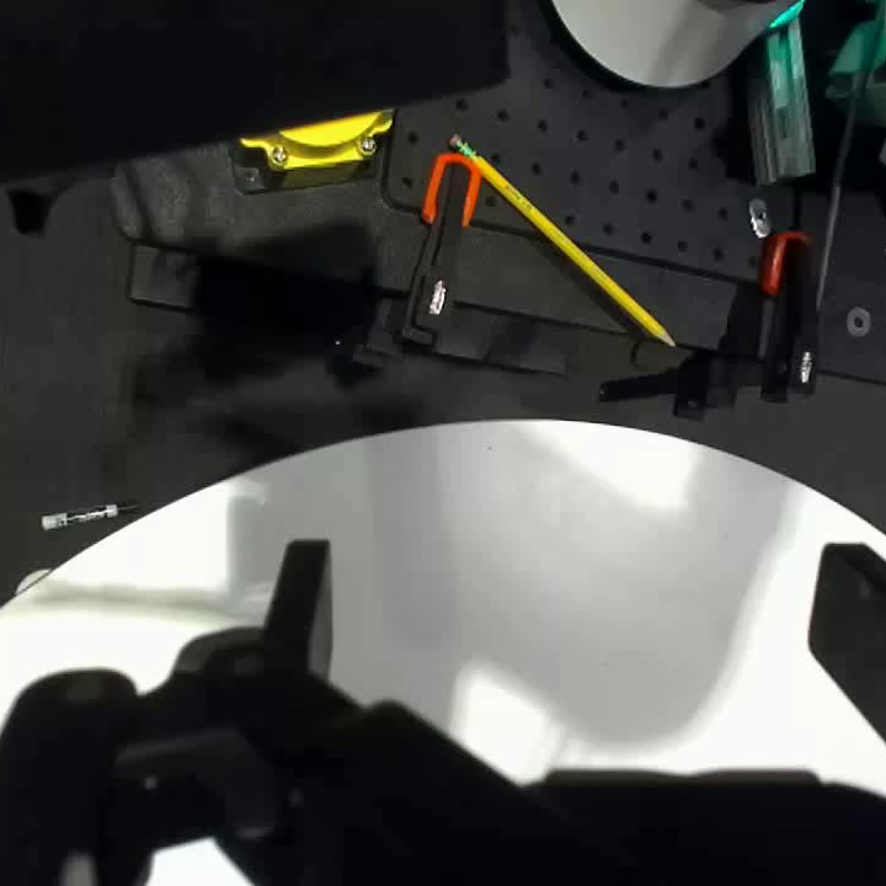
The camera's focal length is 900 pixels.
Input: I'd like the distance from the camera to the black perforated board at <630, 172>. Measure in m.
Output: 0.591 metres.
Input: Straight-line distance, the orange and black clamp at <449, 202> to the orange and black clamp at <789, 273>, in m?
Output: 0.247 metres.
